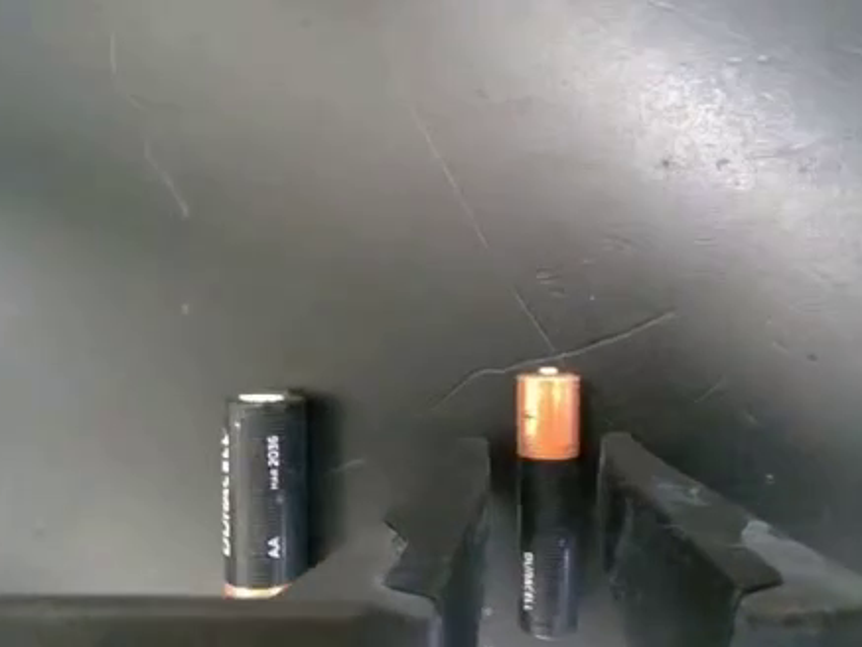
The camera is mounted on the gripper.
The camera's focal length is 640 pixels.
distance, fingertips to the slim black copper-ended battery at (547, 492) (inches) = 1.4
